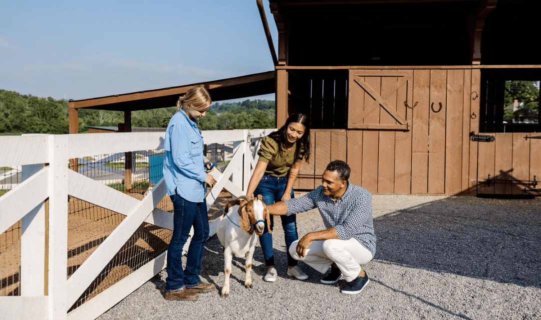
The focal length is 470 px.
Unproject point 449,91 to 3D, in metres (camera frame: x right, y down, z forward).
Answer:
(3.63, -1.40, 9.52)

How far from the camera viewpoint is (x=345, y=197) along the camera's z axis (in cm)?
411

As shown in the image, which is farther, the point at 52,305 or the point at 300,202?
the point at 300,202

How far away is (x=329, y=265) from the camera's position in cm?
428

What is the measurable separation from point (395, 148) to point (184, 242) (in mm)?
6776

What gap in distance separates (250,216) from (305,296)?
859 mm

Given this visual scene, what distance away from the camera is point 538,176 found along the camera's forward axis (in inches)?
372

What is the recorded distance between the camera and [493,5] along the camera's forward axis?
29.2 ft

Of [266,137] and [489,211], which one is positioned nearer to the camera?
[266,137]

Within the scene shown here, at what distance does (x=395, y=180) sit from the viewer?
9.70 metres

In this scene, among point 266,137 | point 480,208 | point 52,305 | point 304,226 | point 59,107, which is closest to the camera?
point 52,305

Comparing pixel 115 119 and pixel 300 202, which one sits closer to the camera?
pixel 300 202

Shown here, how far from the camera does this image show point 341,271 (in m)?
4.05

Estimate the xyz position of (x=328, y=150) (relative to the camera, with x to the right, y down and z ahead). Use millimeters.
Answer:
(1205, -203, 9766)

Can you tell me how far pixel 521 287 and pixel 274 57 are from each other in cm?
719

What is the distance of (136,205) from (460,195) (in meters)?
7.71

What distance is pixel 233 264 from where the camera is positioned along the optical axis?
4.90m

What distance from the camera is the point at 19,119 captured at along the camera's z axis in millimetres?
68250

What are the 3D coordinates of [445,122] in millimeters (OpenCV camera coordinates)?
(3563, -772, 9570)

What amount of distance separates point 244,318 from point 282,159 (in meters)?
1.52

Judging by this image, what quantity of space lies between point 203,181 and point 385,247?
288 cm

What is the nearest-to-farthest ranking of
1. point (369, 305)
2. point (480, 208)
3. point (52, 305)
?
point (52, 305) → point (369, 305) → point (480, 208)

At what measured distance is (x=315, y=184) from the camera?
32.4 ft
